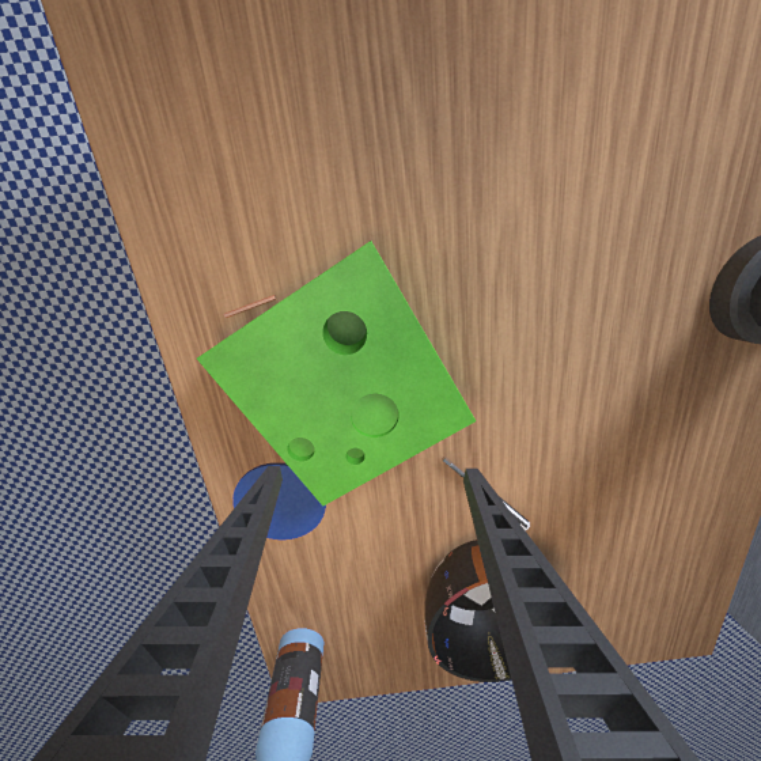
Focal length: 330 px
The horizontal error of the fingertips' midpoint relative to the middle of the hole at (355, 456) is 7.8 centimeters.
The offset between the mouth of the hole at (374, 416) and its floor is 0.4 centimeters.
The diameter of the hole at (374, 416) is 3.7 centimeters.
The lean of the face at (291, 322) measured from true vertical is 90°.
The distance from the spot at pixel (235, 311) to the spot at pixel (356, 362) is 11.0 centimeters.
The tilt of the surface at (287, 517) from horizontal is 0°.
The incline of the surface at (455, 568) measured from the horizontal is 80°.
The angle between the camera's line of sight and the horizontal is 70°.
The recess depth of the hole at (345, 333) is 3.0 centimeters.
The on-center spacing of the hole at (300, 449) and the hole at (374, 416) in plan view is 6.4 centimeters.
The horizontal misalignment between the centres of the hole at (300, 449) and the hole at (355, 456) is 4.3 centimeters.
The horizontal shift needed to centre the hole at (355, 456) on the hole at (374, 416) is 3.8 centimeters.
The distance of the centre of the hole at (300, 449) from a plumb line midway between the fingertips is 8.8 centimeters.
